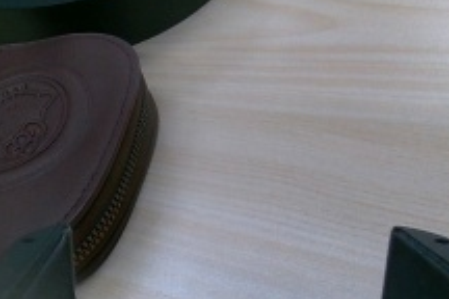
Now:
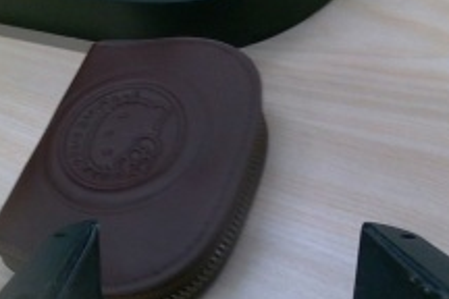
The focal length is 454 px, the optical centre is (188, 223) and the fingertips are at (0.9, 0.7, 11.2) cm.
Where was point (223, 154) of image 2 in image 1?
[102, 128]
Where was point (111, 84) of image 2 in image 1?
[2, 80]
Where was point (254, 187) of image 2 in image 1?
[145, 163]
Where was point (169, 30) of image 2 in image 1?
[61, 30]
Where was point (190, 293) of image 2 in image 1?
[80, 264]
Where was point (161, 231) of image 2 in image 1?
[43, 203]
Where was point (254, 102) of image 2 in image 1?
[132, 80]
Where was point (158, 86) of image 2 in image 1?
[45, 77]
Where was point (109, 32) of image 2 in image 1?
[7, 39]
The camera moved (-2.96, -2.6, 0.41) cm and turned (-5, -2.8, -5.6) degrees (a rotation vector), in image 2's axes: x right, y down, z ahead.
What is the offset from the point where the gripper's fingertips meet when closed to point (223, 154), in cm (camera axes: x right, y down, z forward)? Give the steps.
Match in image 1: (102, 128)
Lens distortion: small
Corrected for the turn = (102, 128) rotated by (5, 2.8, 5.6) degrees = (135, 80)
Parallax in x = 135 - 223 = -88 px
Pixels from centre = 135 - 188 = -53 px
Depth = (focal length · move right - pixels from centre · move ahead) / parallax = (454 · (-2.96) - (-53) · 0.41) / (-88) = (-1343.84 - (-21.73)) / (-88) = -1322.11 / (-88) = 15.0 cm
Right of the camera = (x - centre x) · depth / focal length = (223 - 188) · 15.0 / 454 = 1.2 cm
Down from the camera = (y - centre y) · depth / focal length = (154 - 223) · 15.0 / 454 = -2.3 cm
From the fingertips = (right, down, depth) - fingertips = (1.2, -2.3, 15.0) - (0.9, 0.7, 11.2) = (0.3, -3.0, 3.8) cm
Between the fingers? no
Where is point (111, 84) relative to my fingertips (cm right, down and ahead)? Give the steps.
Match in image 1: (2, 80)
Lens distortion: small
Corrected for the turn = (2, 80) rotated by (5, 2.8, 5.6) degrees = (39, 21)
Parallax in x = 39 - 111 = -72 px
Pixels from centre = 39 - 188 = -149 px
Depth = (focal length · move right - pixels from centre · move ahead) / parallax = (454 · (-2.96) - (-149) · 0.41) / (-72) = (-1343.84 - (-61.09)) / (-72) = -1282.75 / (-72) = 17.8 cm
Right of the camera = (x - centre x) · depth / focal length = (111 - 188) · 17.8 / 454 = -3.0 cm
Down from the camera = (y - centre y) · depth / focal length = (84 - 223) · 17.8 / 454 = -5.4 cm
From the fingertips = (right, down, depth) - fingertips = (-3.0, -5.4, 17.8) - (0.9, 0.7, 11.2) = (-3.9, -6.1, 6.6) cm
Between the fingers? no
